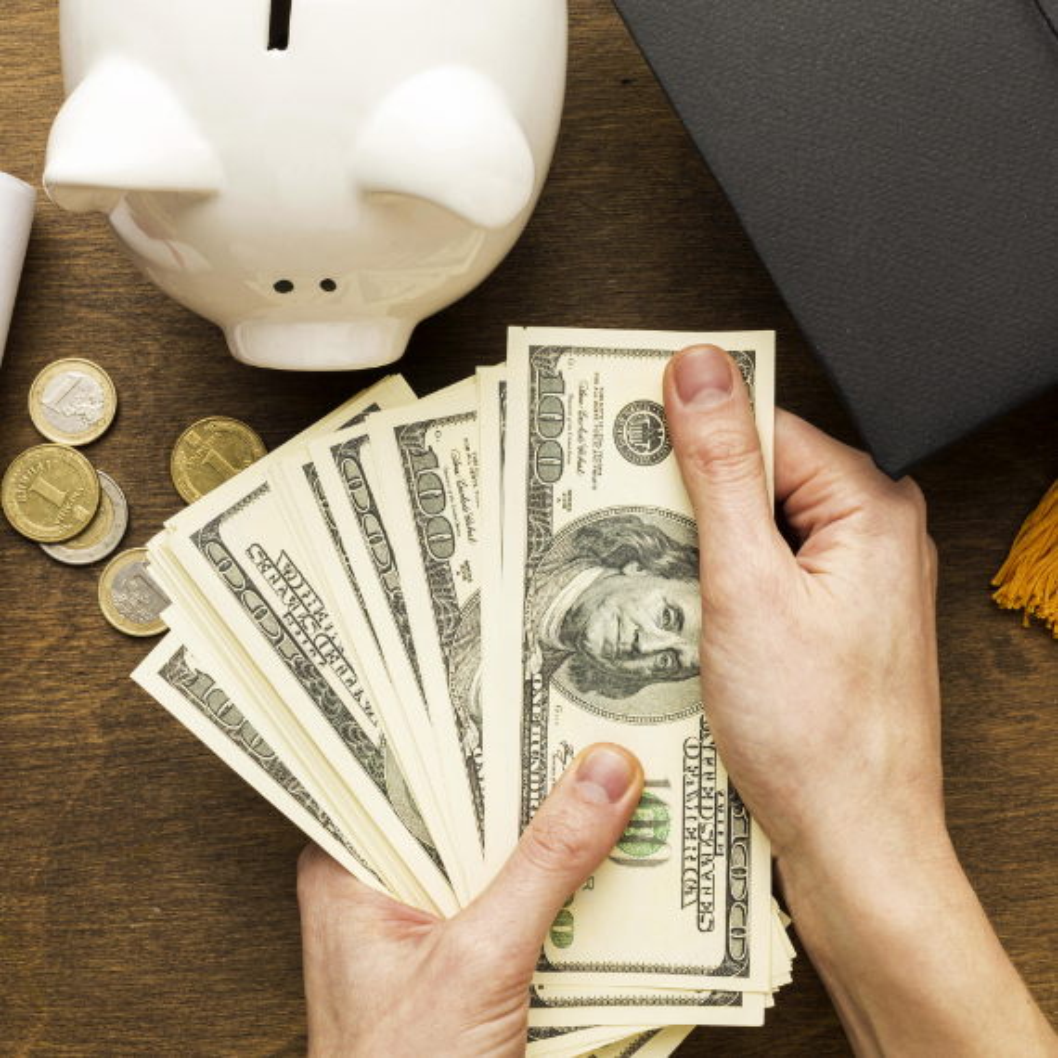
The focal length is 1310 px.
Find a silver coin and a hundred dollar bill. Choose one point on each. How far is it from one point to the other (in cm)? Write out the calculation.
Silver coin: pixel (97, 529), depth ~ 34.0 cm
Hundred dollar bill: pixel (622, 659), depth ~ 31.3 cm
Offset in the image plane ~ 13.8 cm
Depth offset = 34.0 - 31.3 = 2.7 cm
Straight-line distance = sqrt(offset in the image plane**2 + depth offset**2) = sqrt(13.8**2 + 2.7**2) = 14.1 cm
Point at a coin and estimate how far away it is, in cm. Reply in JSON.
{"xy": [212, 455], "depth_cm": 33.7}
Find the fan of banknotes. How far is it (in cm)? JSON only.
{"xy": [492, 663], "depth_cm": 31.4}
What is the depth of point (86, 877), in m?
0.35
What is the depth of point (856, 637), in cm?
30.0
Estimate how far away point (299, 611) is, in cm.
31.8
